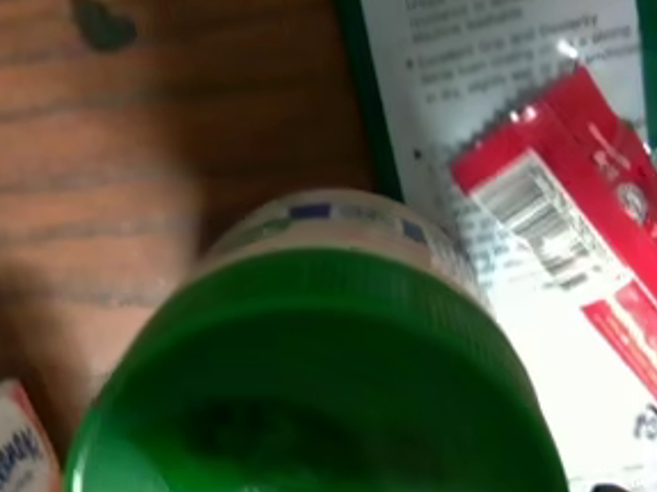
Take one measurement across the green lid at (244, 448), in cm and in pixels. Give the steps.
True size ~ 5.8 cm
Opposite edges: (72, 448), (555, 448)
Size in the image = 555 - 72 = 483 px
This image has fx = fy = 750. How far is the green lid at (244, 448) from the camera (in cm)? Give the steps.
Depth = focal length * true size / size in the image = 750 * 5.8 / 483 = 9.0 cm
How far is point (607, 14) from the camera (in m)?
0.143
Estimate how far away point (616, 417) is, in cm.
16.7
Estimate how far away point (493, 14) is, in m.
0.146
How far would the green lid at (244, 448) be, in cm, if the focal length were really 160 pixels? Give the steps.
Depth = focal length * true size / size in the image = 160 * 5.8 / 483 = 1.9 cm
